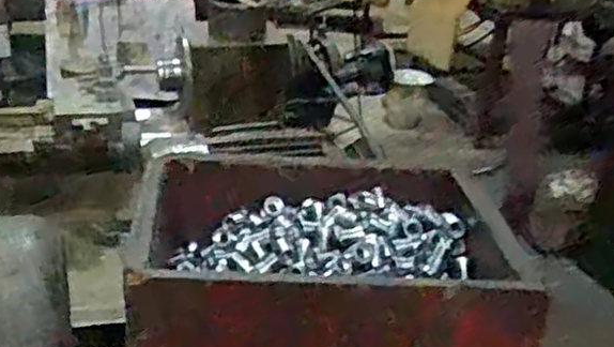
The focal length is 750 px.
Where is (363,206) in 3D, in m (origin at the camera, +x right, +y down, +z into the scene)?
(0.058, 0.034, 0.791)

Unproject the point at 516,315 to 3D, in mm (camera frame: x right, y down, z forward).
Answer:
(169, 115, 626)

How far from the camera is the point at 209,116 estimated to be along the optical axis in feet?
4.514

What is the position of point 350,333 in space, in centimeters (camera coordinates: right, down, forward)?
(3.6, 13.4, 62.9)

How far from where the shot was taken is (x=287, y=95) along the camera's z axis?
1.393 meters

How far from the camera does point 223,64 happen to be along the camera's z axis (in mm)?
1365

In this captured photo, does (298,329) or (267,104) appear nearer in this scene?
(298,329)

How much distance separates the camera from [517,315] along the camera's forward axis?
2.053 ft

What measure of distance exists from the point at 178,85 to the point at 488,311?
0.883 metres

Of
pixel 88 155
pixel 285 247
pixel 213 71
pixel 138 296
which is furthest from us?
pixel 213 71

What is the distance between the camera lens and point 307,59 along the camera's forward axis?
4.516 ft

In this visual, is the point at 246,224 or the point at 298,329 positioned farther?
the point at 246,224

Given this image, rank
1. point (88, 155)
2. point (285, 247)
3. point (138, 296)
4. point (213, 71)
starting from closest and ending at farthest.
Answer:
point (138, 296)
point (285, 247)
point (88, 155)
point (213, 71)

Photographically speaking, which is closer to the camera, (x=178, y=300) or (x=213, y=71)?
(x=178, y=300)

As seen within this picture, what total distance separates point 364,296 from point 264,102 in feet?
2.683

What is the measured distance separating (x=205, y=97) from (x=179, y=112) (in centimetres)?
7.8

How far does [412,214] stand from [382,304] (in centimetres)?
18.7

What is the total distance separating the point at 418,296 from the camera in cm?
62.3

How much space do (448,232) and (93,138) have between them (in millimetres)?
659

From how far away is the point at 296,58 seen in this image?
138.2 centimetres

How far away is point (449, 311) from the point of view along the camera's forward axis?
0.629m

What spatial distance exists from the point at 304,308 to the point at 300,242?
138mm

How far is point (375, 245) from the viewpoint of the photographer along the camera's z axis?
0.737 m
